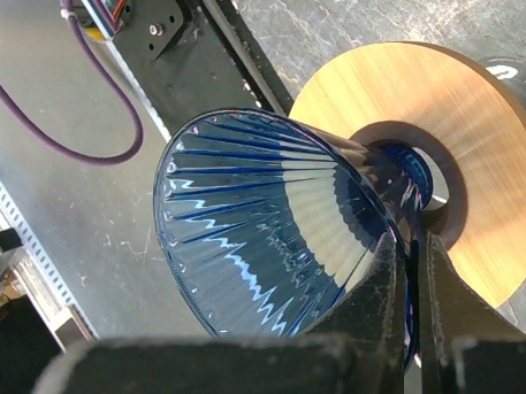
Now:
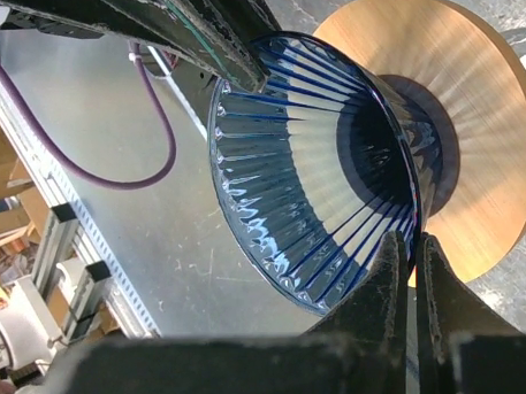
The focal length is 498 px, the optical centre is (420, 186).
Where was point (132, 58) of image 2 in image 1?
[65, 15]
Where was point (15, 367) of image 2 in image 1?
out of view
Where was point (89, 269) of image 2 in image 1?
out of view
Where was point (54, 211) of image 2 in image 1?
out of view
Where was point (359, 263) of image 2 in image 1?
hidden
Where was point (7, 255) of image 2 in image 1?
out of view
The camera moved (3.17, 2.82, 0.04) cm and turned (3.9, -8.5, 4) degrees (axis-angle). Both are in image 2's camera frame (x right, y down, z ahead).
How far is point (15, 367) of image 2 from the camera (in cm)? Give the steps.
In image 1: out of view, so can't triangulate
Depth by eye ≈ 85.9 cm
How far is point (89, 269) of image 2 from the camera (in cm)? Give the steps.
In image 1: out of view, so can't triangulate
Depth by eye ≈ 73.8 cm
